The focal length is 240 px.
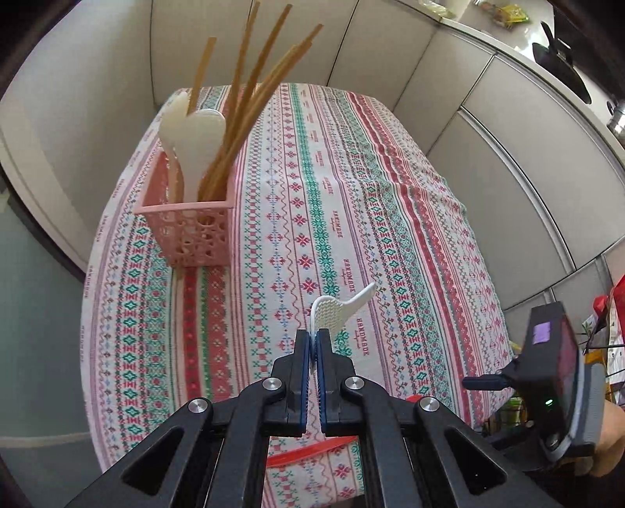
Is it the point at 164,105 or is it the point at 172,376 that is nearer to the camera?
the point at 172,376

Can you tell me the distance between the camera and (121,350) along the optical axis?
0.571ft

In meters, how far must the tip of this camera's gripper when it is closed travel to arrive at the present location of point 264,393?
0.062

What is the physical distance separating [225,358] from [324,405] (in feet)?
0.536

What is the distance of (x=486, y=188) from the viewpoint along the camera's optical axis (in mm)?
661

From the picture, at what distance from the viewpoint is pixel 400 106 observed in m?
0.985

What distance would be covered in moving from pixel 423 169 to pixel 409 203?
148mm

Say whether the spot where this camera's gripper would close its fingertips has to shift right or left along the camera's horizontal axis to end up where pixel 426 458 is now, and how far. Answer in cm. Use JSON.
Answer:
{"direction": "right", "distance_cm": 3.1}

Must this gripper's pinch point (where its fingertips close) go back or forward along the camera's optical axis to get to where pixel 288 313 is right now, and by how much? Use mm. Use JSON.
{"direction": "forward", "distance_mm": 110}

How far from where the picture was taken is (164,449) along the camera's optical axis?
1.70 inches

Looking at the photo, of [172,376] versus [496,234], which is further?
[496,234]

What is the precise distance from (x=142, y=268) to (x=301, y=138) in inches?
13.14

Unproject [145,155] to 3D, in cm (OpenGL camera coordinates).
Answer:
(-27.3, 19.2, -28.6)

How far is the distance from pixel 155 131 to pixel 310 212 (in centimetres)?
34.1

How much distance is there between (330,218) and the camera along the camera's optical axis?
1.004 feet

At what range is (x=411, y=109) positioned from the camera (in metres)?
0.927

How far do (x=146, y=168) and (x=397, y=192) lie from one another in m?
0.408

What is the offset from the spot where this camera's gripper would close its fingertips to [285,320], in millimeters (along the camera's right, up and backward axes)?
(-28, -12, -107)

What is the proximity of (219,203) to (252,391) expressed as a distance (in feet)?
0.430

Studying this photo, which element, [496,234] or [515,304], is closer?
[515,304]

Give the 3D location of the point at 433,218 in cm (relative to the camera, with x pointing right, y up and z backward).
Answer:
(20.5, 9.5, -36.9)

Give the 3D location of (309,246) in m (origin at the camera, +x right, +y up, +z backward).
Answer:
(-0.005, 0.032, -0.282)

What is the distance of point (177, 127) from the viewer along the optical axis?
0.475ft

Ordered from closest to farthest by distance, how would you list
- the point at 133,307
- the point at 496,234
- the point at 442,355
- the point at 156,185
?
1. the point at 156,185
2. the point at 133,307
3. the point at 442,355
4. the point at 496,234

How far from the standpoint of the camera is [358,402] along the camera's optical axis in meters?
0.070

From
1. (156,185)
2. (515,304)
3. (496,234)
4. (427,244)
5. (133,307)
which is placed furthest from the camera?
(496,234)

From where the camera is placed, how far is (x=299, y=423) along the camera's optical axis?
0.063 meters
